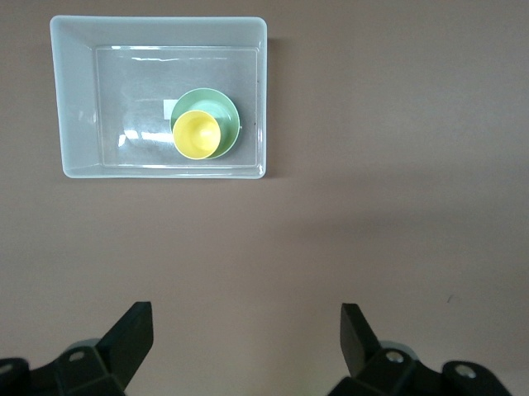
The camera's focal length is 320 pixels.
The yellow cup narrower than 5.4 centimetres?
no
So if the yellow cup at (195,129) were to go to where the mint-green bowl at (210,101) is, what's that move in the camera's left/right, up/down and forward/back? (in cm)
right: 1.3 centimetres / up: 6.7 centimetres / forward: 6.2 centimetres
